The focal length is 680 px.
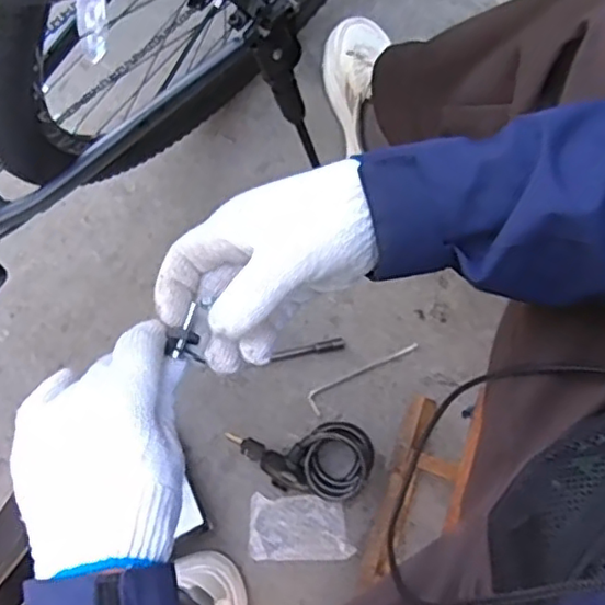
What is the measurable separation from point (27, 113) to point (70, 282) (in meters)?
0.39

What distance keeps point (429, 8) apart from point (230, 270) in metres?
0.73

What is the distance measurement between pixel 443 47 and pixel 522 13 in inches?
3.71

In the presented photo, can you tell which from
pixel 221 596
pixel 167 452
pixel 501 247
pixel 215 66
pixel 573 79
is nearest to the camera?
pixel 167 452

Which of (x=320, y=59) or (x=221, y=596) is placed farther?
(x=320, y=59)

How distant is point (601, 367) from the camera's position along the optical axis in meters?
0.49

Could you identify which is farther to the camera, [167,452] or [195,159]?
[195,159]

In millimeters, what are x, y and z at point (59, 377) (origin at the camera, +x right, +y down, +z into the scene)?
(-158, 48, 427)

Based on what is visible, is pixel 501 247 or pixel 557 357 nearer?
pixel 501 247

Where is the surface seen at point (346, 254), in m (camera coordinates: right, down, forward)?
(0.024, -0.028, 0.396)

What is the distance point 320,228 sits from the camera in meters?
0.39

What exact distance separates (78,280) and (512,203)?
2.139 ft

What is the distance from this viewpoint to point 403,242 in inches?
15.97

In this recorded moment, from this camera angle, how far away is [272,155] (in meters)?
0.95

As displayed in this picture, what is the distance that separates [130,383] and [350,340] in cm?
56.9

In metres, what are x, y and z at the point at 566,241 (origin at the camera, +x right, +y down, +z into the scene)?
(0.149, -0.036, 0.403)

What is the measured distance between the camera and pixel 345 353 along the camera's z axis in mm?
908

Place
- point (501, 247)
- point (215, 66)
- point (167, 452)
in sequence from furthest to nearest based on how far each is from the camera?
point (215, 66)
point (501, 247)
point (167, 452)

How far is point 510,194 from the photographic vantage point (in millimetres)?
403

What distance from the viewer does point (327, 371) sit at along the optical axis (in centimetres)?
90.4

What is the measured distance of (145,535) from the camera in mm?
341

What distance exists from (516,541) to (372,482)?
46.6 cm

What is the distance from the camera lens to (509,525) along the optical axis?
43.8 cm
